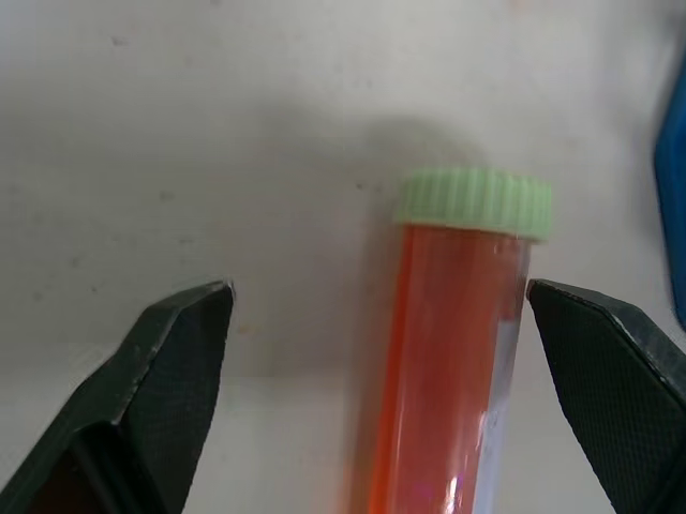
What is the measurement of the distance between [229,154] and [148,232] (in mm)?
27

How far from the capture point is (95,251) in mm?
97

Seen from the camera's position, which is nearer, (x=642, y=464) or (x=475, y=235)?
(x=642, y=464)

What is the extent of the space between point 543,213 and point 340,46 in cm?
6.6

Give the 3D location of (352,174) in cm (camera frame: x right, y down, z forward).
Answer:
(0.3, -2.2, 11.0)

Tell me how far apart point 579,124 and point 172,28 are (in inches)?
4.54

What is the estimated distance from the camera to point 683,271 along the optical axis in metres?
0.127

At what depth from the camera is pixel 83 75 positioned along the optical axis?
0.095 meters

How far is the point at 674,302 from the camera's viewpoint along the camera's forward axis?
131 millimetres

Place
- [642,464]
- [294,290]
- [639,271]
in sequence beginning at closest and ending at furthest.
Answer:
[642,464]
[294,290]
[639,271]

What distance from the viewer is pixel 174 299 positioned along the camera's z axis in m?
0.079

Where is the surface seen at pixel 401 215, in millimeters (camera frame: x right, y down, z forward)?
(14, -10, 101)

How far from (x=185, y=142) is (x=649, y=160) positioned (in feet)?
0.448

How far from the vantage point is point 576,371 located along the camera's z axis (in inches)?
3.23

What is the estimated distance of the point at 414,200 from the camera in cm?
9.7

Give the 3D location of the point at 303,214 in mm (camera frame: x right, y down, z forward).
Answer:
(-10, -11, 108)

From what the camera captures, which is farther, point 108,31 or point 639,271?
point 639,271

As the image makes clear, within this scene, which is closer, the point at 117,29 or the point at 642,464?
the point at 642,464

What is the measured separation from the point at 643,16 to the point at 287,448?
0.165 metres

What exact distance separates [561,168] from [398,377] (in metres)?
0.079

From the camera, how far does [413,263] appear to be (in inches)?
3.84

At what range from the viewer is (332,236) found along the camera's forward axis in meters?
0.109

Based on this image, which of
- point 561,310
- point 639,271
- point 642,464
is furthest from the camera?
point 639,271
